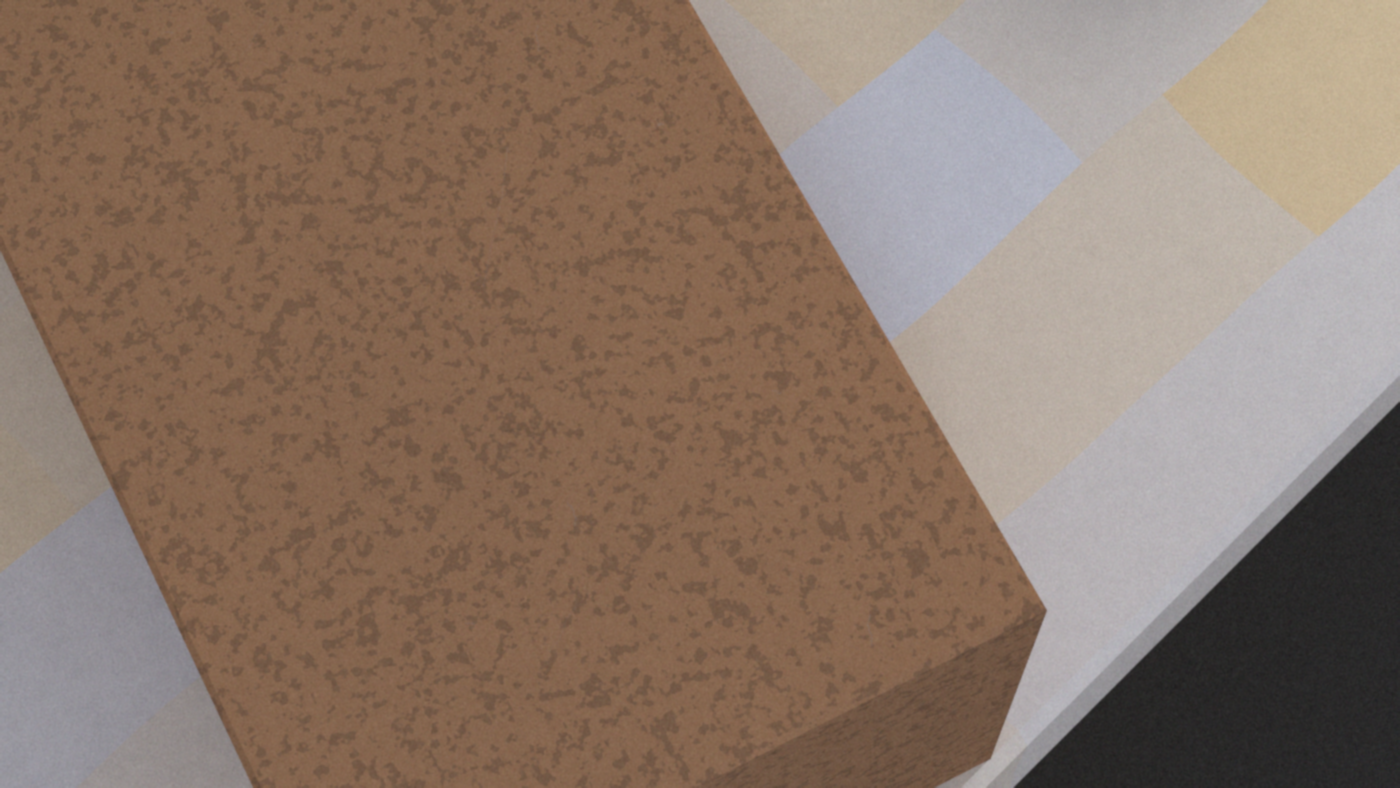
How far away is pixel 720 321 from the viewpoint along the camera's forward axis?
0.327 metres

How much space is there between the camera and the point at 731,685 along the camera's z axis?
0.311m

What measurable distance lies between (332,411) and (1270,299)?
0.465 feet

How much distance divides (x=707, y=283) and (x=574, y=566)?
3.7cm

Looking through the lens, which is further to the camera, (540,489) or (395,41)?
(395,41)

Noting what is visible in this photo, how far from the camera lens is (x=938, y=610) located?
12.36 inches

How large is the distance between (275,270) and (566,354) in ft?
0.113

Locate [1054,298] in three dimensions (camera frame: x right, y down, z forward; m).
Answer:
(0.048, -0.013, 0.398)

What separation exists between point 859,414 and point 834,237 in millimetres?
82

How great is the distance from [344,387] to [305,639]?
0.029 meters

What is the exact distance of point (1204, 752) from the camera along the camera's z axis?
1023 millimetres

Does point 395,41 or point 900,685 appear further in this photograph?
point 395,41

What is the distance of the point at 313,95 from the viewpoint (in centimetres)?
33.7

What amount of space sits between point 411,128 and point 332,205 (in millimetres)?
13

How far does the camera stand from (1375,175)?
40.5cm

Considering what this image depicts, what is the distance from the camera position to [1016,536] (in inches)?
15.17

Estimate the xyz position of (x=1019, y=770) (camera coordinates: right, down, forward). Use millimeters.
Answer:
(43, 50, 391)

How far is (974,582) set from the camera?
31.5cm

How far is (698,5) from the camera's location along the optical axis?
415 millimetres

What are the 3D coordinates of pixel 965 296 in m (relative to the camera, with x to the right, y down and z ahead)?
(0.036, -0.013, 0.398)

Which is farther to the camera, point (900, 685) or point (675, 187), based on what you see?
point (675, 187)
